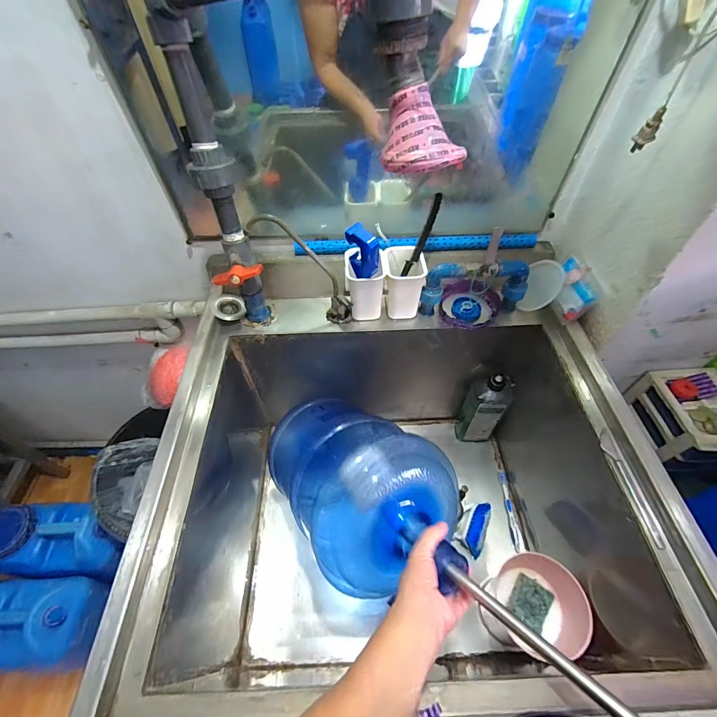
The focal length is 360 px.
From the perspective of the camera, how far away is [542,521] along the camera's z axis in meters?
0.83

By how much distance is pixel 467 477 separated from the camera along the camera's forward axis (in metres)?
0.91

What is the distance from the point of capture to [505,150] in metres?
1.35

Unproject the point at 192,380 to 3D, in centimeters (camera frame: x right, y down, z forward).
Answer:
(-27.8, 3.6, 59.5)

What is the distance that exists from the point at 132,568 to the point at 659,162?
2.851ft

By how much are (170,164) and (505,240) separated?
2.076 ft

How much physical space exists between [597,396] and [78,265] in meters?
1.03

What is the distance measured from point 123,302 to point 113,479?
43.5cm

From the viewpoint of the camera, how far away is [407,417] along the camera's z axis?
3.216ft

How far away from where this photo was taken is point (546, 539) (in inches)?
31.84

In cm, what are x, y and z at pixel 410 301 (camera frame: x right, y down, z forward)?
(9.5, -10.4, 65.3)

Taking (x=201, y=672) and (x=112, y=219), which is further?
(x=112, y=219)

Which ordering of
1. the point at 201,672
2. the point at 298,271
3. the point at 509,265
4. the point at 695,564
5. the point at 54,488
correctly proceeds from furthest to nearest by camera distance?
the point at 54,488, the point at 298,271, the point at 509,265, the point at 201,672, the point at 695,564

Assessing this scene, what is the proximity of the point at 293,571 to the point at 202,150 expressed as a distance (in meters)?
0.81

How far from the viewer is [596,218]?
616mm

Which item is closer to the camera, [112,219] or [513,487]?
[112,219]

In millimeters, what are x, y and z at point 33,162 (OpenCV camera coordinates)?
(-557, -337, 610)

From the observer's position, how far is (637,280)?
1.796 ft

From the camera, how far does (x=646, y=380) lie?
27.82 inches

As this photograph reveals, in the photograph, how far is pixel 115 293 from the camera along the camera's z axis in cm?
80.1

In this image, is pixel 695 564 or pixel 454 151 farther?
pixel 695 564

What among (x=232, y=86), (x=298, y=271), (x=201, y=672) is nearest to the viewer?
(x=201, y=672)

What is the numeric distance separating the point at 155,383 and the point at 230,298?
0.38m
